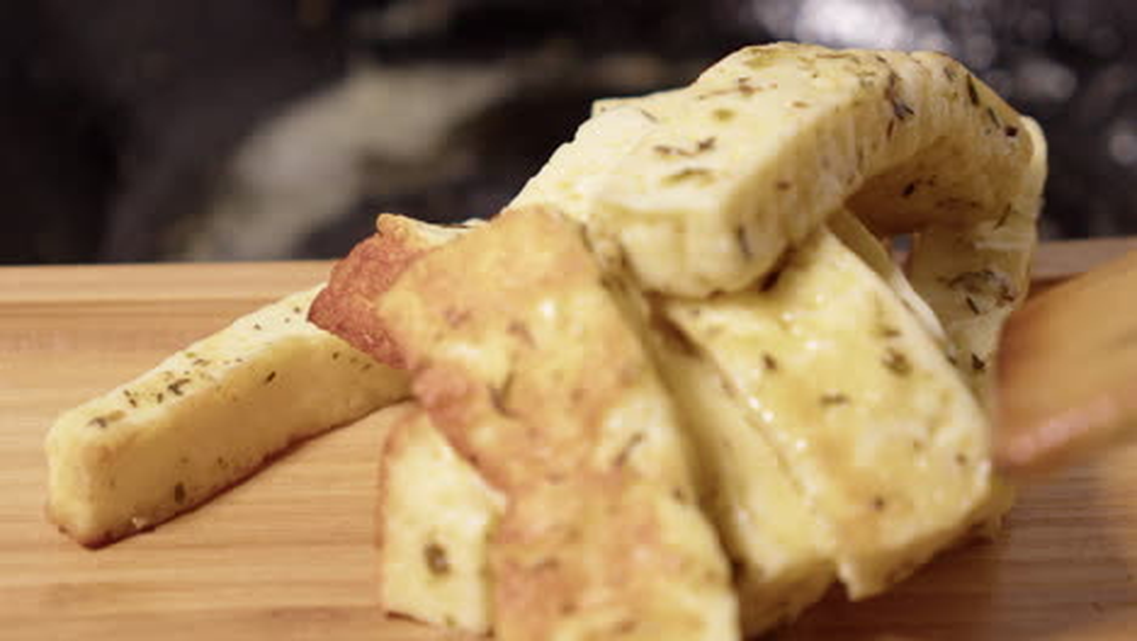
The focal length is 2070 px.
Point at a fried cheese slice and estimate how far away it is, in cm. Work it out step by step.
Pixel: (795, 161)
Edge pixels: (523, 200), (1019, 117)
Apparent size = √((1019 - 523)² + (200 - 117)²) = 503 px
Real size ≈ 6.4 cm
Distance from the camera = focal length × real size / apparent size = 2070 × 6.4 / 503 = 26.3 cm
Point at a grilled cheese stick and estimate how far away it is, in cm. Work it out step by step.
Pixel: (851, 411)
Edge pixels: (768, 280), (943, 542)
Apparent size = √((943 - 768)² + (542 - 280)²) = 315 px
Real size ≈ 3.8 cm
Distance from the camera = focal length × real size / apparent size = 2070 × 3.8 / 315 = 25.0 cm
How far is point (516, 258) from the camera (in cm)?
25.3
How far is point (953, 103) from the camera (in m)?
0.289
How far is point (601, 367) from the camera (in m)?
0.243
